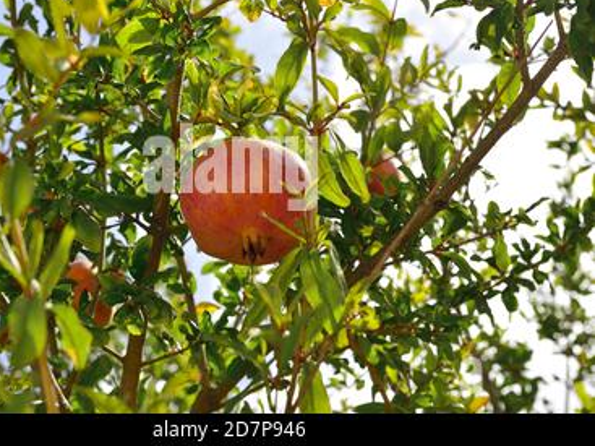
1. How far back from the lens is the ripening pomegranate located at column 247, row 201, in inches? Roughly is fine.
41 in
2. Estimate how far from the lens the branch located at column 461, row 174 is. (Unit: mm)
1011 mm
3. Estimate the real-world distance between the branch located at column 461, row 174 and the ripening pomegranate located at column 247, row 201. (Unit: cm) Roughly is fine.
14 cm
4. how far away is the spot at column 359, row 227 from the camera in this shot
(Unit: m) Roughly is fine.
1.14 m
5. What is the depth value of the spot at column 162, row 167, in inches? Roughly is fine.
44 in
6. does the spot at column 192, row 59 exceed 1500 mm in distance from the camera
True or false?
false
